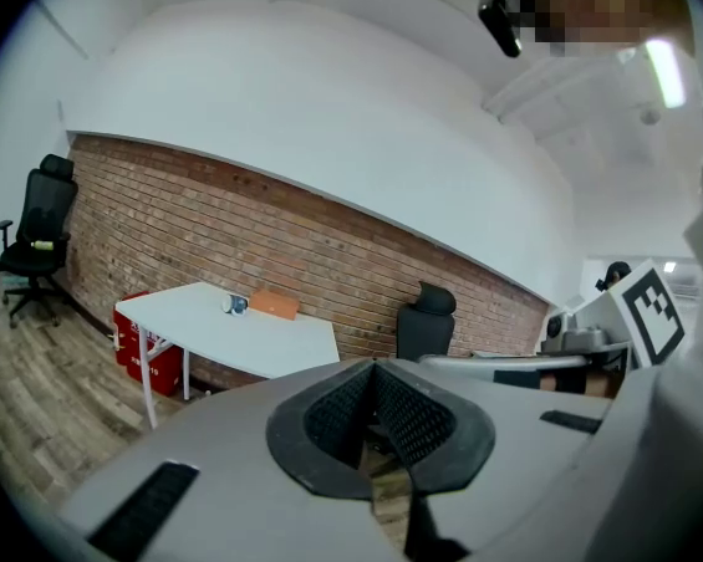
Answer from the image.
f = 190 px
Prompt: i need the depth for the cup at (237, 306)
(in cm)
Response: Roughly 73.4cm.

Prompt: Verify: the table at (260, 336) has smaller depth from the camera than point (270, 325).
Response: Yes.

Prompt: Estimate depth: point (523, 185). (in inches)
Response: Somewhere near 44.0in.

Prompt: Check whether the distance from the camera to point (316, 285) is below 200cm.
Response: Yes.

